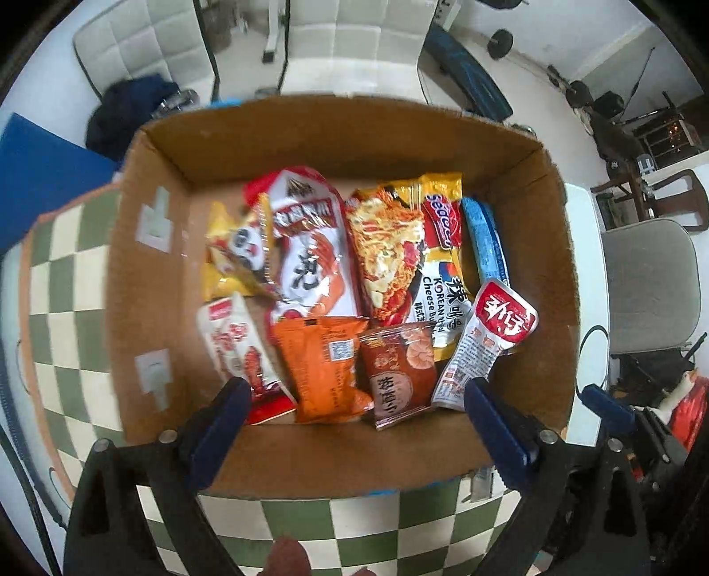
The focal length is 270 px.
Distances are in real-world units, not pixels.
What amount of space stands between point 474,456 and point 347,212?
0.710ft

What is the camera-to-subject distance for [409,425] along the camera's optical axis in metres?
0.22

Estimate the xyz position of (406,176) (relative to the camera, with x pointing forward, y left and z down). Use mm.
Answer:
(249, -50, -110)

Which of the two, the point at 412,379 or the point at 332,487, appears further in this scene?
the point at 412,379

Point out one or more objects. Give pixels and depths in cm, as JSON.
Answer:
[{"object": "small yellow packet", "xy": [230, 256], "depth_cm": 19.1}, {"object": "open cardboard box", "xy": [346, 448], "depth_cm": 18.3}, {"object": "green-and-cream checked counter", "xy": [367, 527], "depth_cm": 23.4}, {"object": "white-and-red packet", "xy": [239, 349], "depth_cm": 21.0}]

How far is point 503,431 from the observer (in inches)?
2.85

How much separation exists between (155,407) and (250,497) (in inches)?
4.17

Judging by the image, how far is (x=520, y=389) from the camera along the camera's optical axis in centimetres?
21.9

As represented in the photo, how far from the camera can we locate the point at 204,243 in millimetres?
231

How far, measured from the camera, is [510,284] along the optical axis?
0.790ft

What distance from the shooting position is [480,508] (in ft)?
0.83

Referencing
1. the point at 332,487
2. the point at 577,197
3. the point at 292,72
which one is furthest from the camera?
the point at 292,72

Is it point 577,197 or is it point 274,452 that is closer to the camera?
point 274,452

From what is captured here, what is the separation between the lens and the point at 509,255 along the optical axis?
24.3 cm

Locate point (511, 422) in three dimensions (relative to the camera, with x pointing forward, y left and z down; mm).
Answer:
(73, -54, 45)

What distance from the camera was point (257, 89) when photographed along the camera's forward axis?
88.7 cm

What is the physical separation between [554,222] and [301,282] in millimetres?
225

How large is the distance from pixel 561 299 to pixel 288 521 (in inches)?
14.33
